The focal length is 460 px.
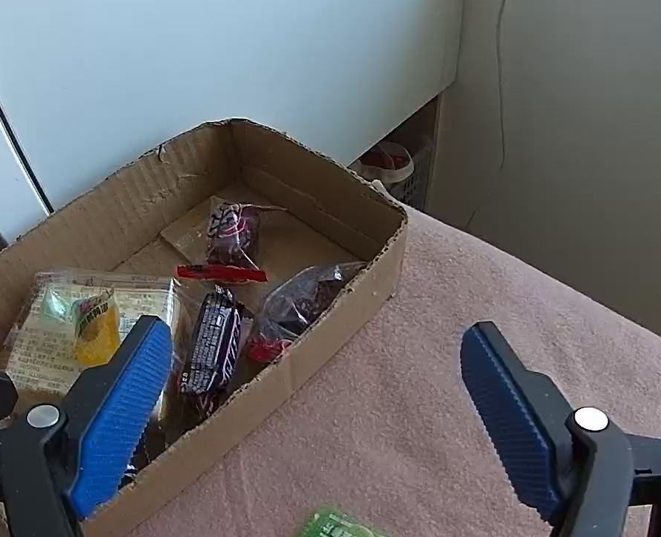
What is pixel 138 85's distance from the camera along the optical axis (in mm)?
280

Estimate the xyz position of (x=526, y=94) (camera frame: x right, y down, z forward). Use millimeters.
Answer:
(288, -244, 587)

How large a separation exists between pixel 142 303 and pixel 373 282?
12.0 cm

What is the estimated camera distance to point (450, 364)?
0.249m

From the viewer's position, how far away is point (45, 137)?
243 mm

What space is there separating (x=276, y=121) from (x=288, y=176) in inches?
5.41

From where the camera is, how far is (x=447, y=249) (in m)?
0.298

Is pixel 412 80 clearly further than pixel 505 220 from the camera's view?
No

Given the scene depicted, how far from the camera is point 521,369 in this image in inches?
3.65

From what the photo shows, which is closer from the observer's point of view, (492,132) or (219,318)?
(219,318)

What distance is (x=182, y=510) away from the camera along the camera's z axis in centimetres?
20.1

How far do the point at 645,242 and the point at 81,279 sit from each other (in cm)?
71.3

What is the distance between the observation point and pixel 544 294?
0.894 feet

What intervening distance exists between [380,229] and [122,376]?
0.196 m

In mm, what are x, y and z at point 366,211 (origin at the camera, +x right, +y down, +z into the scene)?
(21, -33, 264)

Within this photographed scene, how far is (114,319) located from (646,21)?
24.61 inches

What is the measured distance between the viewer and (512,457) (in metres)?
0.081

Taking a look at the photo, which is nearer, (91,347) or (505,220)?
(91,347)

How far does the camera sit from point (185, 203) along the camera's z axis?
0.321m

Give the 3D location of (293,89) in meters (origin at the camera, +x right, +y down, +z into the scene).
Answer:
(-0.035, -0.169, 0.410)

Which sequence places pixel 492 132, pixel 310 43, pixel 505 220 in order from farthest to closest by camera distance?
pixel 505 220, pixel 492 132, pixel 310 43

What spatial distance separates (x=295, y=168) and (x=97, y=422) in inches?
9.47

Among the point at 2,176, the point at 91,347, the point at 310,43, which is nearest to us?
the point at 91,347
